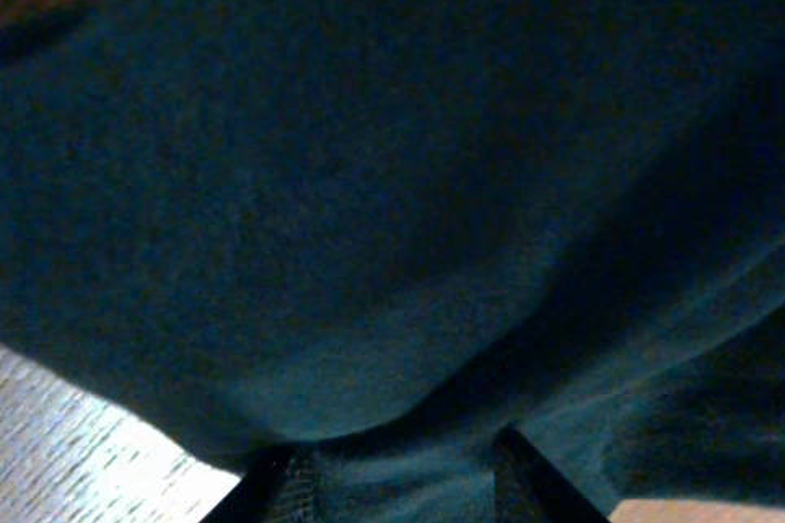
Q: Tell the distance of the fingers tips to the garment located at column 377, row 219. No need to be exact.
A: 5cm.
